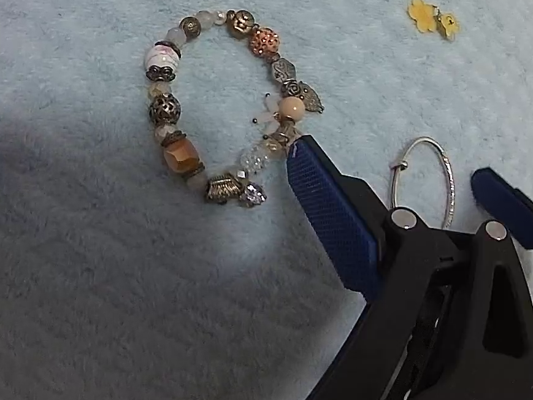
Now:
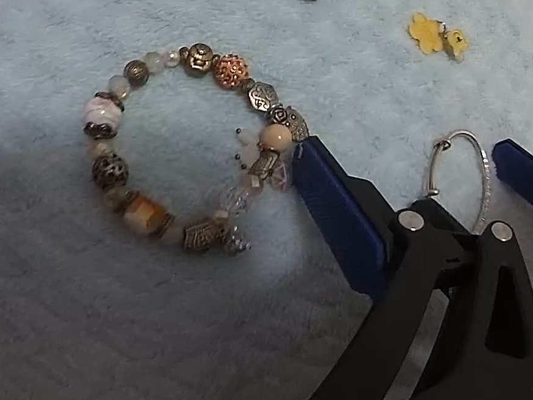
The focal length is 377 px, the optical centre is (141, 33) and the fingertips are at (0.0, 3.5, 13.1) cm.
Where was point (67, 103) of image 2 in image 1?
[128, 51]
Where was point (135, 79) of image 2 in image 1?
[190, 32]
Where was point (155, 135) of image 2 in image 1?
[205, 81]
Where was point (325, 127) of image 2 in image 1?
[342, 82]
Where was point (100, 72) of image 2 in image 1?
[156, 25]
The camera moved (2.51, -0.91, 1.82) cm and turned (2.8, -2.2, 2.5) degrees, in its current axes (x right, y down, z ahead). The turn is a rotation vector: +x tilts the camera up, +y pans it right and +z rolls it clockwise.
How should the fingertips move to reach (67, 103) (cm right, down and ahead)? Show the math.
In image 1: (128, 51)
Lens distortion: small
Without the rotation = (128, 51) rotated by (-2.8, 2.2, -2.5) degrees = (144, 70)
Shift in x = 144 - 67 = 77 px
Pixels from centre = 144 - 141 = 3 px
Depth = (focal length · move right - pixels from centre · move ahead) / shift = (377 · 2.51 - 3 · 1.82) / 77 = (946.27 - 5.46) / 77 = 940.81 / 77 = 12.2 cm
Right of the camera = (x - centre x) · depth / focal length = (67 - 141) · 12.2 / 377 = -2.4 cm
Down from the camera = (y - centre y) · depth / focal length = (103 - 33) · 12.2 / 377 = 2.3 cm
From the fingertips = (right, down, depth) - fingertips = (-2.4, 2.3, 12.2) - (0.0, 3.5, 13.1) = (-2.4, -1.2, -0.9) cm
If I closed now, would that point be between the fingertips? maybe
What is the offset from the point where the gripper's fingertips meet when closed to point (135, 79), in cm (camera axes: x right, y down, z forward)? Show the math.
In image 1: (190, 32)
Lens distortion: small
Without the rotation = (190, 32) rotated by (-2.8, 2.2, -2.5) degrees = (205, 48)
Shift in x = 205 - 135 = 70 px
Pixels from centre = 205 - 141 = 64 px
Depth = (focal length · move right - pixels from centre · move ahead) / shift = (377 · 2.51 - 64 · 1.82) / 70 = (946.27 - 116.48) / 70 = 829.79 / 70 = 11.9 cm
Right of the camera = (x - centre x) · depth / focal length = (135 - 141) · 11.9 / 377 = -0.2 cm
Down from the camera = (y - centre y) · depth / focal length = (79 - 33) · 11.9 / 377 = 1.5 cm
From the fingertips = (right, down, depth) - fingertips = (-0.2, 1.5, 11.9) - (0.0, 3.5, 13.1) = (-0.2, -2.0, -1.2) cm
If I closed now, would that point be between the fingertips? no
